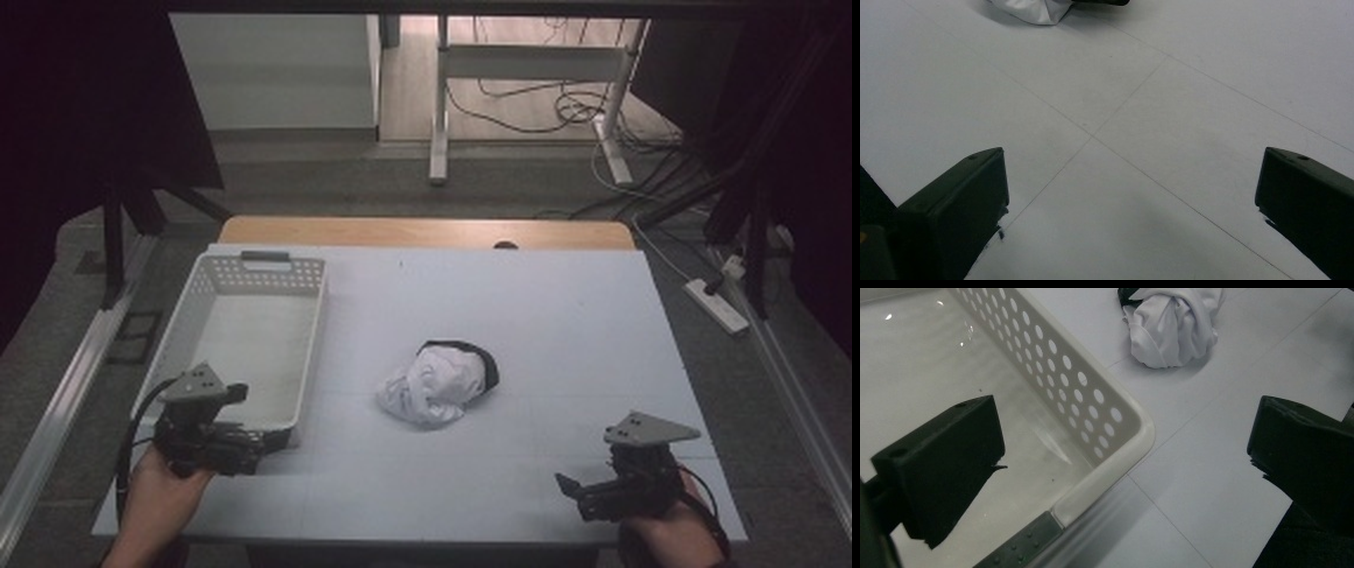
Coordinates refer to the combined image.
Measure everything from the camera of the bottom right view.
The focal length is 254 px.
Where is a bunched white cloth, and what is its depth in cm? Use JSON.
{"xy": [1175, 323], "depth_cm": 23.2}
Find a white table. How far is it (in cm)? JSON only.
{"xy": [1214, 481], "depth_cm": 21.1}
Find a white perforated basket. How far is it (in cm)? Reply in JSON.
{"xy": [1116, 425], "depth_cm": 14.4}
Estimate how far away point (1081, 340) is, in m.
0.266
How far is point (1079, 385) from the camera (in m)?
0.153
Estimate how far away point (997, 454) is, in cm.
8.6
